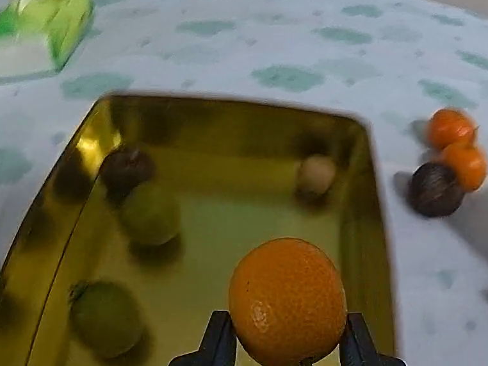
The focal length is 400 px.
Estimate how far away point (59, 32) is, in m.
0.305
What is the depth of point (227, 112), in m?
0.240
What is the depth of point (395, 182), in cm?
27.8
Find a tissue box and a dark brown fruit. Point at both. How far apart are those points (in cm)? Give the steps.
Tissue box: pixel (25, 42), depth ≈ 28.9 cm
Dark brown fruit: pixel (435, 193), depth ≈ 24.8 cm
Gap across the image ≈ 37.9 cm
Depth gap = 28.9 - 24.8 = 4.1 cm
Straight-line distance = √(gap across the image² + depth gap²) = √(37.9² + 4.1²) = 38.1 cm
